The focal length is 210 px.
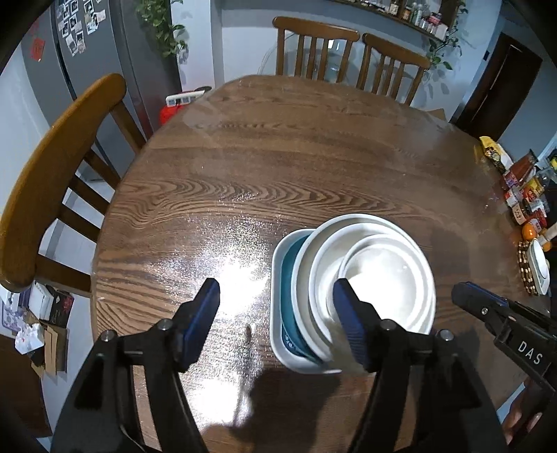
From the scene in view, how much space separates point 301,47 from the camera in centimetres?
79.2

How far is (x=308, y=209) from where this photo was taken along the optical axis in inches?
10.52

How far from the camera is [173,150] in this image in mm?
304

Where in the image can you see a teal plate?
(289, 279)

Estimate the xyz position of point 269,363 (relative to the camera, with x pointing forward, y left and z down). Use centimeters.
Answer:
(17.8, 1.0, 13.3)

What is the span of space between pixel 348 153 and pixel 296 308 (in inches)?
11.04

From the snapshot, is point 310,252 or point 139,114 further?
point 139,114

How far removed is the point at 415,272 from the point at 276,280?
0.126 metres

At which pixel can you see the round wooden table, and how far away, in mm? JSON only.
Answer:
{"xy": [279, 157], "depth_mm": 309}

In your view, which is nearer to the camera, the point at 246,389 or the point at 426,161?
the point at 246,389

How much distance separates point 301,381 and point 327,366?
0.034m

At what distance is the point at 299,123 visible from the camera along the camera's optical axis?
35.9cm

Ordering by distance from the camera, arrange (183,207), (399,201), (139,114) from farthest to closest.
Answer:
1. (139,114)
2. (399,201)
3. (183,207)

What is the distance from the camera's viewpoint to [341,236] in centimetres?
16.9

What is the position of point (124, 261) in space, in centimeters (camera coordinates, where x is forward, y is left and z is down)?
(21.1, 19.2, 4.2)

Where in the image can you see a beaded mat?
(526, 268)

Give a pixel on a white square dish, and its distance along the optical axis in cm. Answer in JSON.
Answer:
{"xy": [277, 265], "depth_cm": 19.8}

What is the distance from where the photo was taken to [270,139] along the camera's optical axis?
12.96 inches

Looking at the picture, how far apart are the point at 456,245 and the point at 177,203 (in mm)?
432

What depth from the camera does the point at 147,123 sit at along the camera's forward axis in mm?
856

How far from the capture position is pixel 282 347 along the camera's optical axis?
0.171 metres
